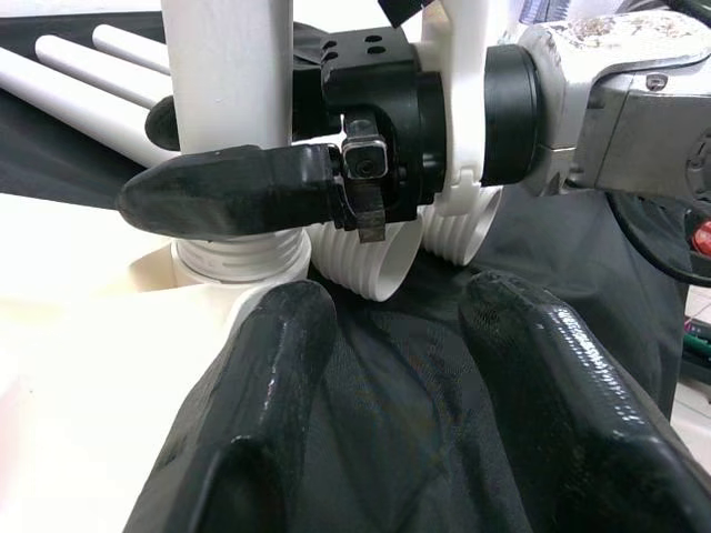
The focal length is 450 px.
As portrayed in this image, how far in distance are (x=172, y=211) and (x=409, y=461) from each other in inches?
4.70

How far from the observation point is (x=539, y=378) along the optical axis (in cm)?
6.5

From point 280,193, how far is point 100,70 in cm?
26.5

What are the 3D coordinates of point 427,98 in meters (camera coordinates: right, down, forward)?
(0.020, -0.048, 0.130)

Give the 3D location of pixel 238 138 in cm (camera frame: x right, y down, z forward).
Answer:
(-3.8, -4.1, 14.5)

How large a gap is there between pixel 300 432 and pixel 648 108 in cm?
13.3

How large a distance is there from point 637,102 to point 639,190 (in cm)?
3.0

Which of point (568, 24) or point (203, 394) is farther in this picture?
point (568, 24)

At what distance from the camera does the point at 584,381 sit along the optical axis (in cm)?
6.1

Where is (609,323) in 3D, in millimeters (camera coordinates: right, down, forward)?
(149, 34, 267)

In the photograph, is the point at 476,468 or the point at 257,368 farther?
the point at 476,468

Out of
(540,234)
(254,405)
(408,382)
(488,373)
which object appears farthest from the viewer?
(540,234)

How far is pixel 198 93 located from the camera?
0.138m

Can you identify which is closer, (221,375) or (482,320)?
(221,375)

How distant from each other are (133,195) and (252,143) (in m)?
0.040

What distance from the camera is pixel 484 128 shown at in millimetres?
135

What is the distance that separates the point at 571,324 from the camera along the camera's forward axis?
6.9cm

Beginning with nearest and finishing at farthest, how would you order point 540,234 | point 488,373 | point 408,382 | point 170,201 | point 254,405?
point 254,405 < point 488,373 < point 170,201 < point 408,382 < point 540,234

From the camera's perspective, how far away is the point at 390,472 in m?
0.161

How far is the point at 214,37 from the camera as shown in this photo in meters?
0.128

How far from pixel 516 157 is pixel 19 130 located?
1.000ft

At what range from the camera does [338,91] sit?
0.132 metres

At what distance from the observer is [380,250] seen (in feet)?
0.682
